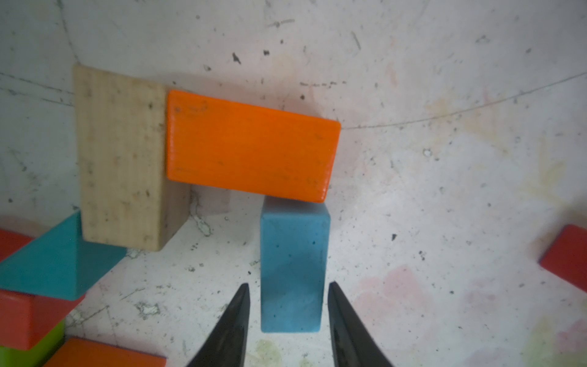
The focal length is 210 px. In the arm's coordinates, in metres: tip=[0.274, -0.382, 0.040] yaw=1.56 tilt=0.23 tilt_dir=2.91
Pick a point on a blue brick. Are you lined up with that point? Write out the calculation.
Blue brick: pixel (292, 254)
Going straight down, the gripper lands at: (290, 296)
Offset right in the picture ~ 0.001 m
Offset up in the picture ~ 0.023 m
Picture right, in the arm's axes = (cos(yaw), sin(yaw)) = (cos(1.56), sin(1.56)) = (0.011, 1.000)
Picture up, in the arm's axes = (-sin(yaw), cos(yaw)) = (-1.000, 0.011)
Move = offset right * picture right + offset up * picture up = 0.001 * (0.011, 1.000) + 0.023 * (-1.000, 0.011) = (-0.023, 0.001) m
Target = tip + move = (0.274, -0.382) + (-0.023, 0.001) = (0.251, -0.381) m
Distance to move = sqrt((-0.023)**2 + 0.001**2) = 0.023 m
Lined up (within 0.02 m)? 0.023 >= 0.02, so no
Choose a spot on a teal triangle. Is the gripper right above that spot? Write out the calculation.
Teal triangle: pixel (54, 263)
Going straight down, the gripper lands at: (290, 296)
Offset right in the picture ~ -0.093 m
Offset up in the picture ~ 0.023 m
Picture right, in the arm's axes = (cos(yaw), sin(yaw)) = (cos(1.56), sin(1.56)) = (0.011, 1.000)
Picture up, in the arm's axes = (-sin(yaw), cos(yaw)) = (-1.000, 0.011)
Move = offset right * picture right + offset up * picture up = -0.093 * (0.011, 1.000) + 0.023 * (-1.000, 0.011) = (-0.024, -0.093) m
Target = tip + move = (0.274, -0.382) + (-0.024, -0.093) = (0.250, -0.475) m
Distance to move = sqrt((-0.024)**2 + (-0.093)**2) = 0.096 m
Lined up (within 0.02 m)? 0.096 >= 0.02, so no
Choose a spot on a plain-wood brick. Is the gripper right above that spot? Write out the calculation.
Plain-wood brick: pixel (121, 159)
Going straight down, the gripper lands at: (290, 296)
Offset right in the picture ~ -0.059 m
Offset up in the picture ~ 0.061 m
Picture right, in the arm's axes = (cos(yaw), sin(yaw)) = (cos(1.56), sin(1.56)) = (0.011, 1.000)
Picture up, in the arm's axes = (-sin(yaw), cos(yaw)) = (-1.000, 0.011)
Move = offset right * picture right + offset up * picture up = -0.059 * (0.011, 1.000) + 0.061 * (-1.000, 0.011) = (-0.062, -0.058) m
Target = tip + move = (0.274, -0.382) + (-0.062, -0.058) = (0.212, -0.440) m
Distance to move = sqrt((-0.062)**2 + (-0.058)**2) = 0.085 m
Lined up (within 0.02 m)? 0.085 >= 0.02, so no
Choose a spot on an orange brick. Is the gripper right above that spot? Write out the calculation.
Orange brick: pixel (251, 146)
Going straight down, the gripper lands at: (290, 296)
Offset right in the picture ~ -0.014 m
Offset up in the picture ~ 0.065 m
Picture right, in the arm's axes = (cos(yaw), sin(yaw)) = (cos(1.56), sin(1.56)) = (0.011, 1.000)
Picture up, in the arm's axes = (-sin(yaw), cos(yaw)) = (-1.000, 0.011)
Move = offset right * picture right + offset up * picture up = -0.014 * (0.011, 1.000) + 0.065 * (-1.000, 0.011) = (-0.065, -0.013) m
Target = tip + move = (0.274, -0.382) + (-0.065, -0.013) = (0.209, -0.395) m
Distance to move = sqrt((-0.065)**2 + (-0.013)**2) = 0.066 m
Lined up (within 0.02 m)? 0.066 >= 0.02, so no
